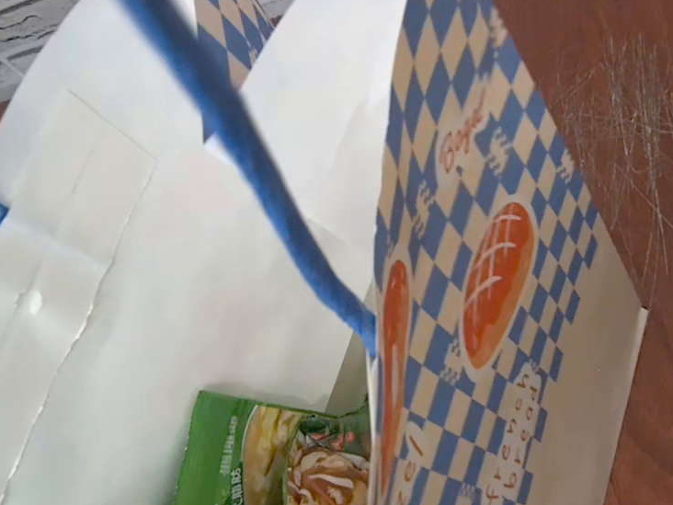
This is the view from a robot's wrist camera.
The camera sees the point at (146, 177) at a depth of 22.1 cm.
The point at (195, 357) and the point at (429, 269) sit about 13.7 cm from each other.
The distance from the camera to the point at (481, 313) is 15.9 cm.
